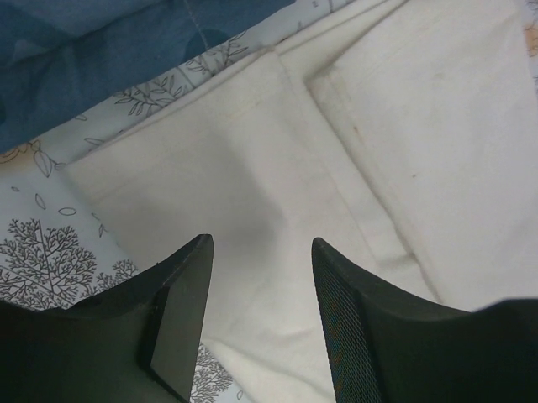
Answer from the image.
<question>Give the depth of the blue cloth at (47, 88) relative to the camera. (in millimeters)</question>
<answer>128 millimeters</answer>
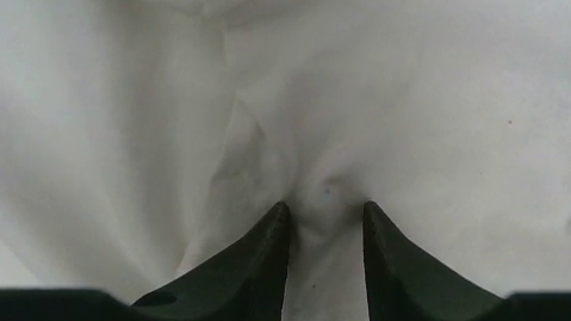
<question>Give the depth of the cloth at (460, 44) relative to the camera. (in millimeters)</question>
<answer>137 millimeters</answer>
